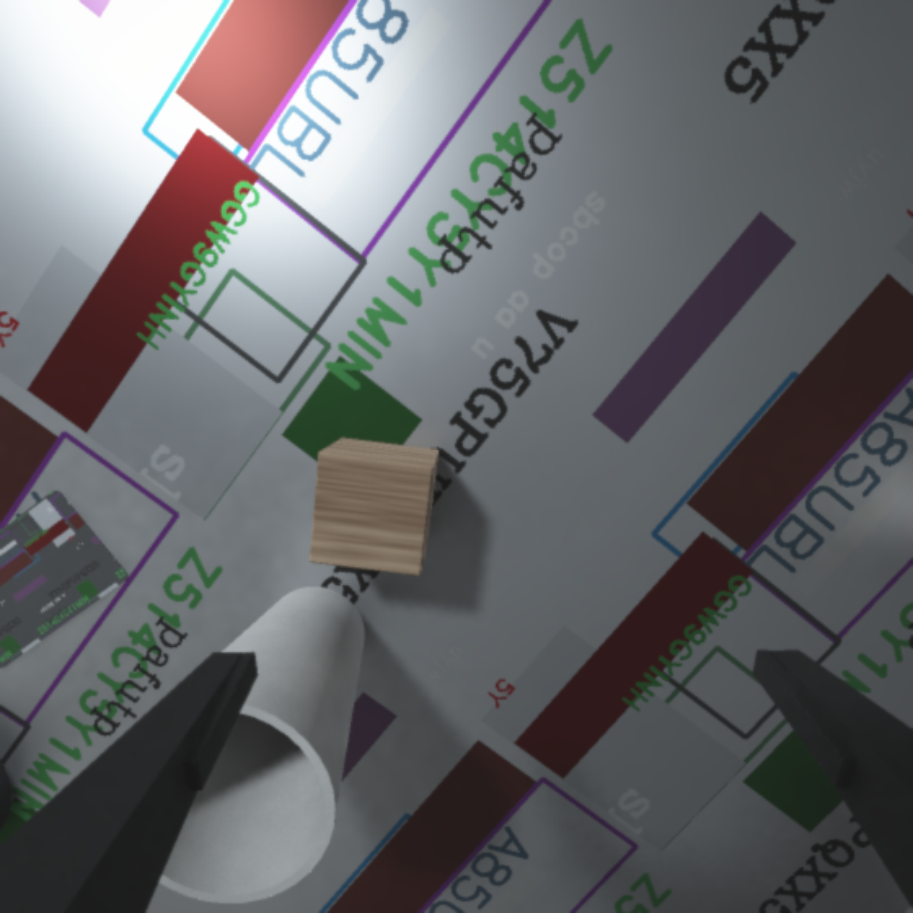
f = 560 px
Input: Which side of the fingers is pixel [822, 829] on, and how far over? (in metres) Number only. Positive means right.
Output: +0.180
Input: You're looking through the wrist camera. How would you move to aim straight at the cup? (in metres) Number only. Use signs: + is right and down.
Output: [-0.086, +0.110]
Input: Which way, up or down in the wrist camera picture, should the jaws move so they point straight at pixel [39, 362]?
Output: up
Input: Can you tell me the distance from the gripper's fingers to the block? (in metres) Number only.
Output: 0.116
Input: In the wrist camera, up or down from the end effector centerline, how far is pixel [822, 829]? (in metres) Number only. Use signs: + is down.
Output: +0.199
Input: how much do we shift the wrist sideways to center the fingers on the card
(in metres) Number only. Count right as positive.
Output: -0.208
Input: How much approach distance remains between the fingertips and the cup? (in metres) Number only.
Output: 0.074
